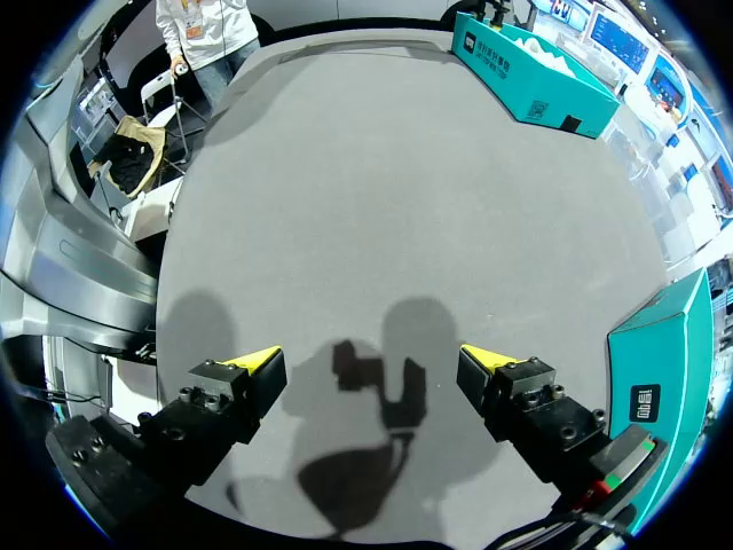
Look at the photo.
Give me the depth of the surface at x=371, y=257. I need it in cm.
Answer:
about 25.5 cm
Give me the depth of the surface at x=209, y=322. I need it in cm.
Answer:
about 23.2 cm
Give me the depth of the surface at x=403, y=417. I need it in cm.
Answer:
about 19.7 cm
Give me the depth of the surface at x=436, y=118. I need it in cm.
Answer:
about 33.6 cm
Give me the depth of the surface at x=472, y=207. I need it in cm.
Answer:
about 27.4 cm
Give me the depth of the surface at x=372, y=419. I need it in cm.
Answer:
about 19.7 cm
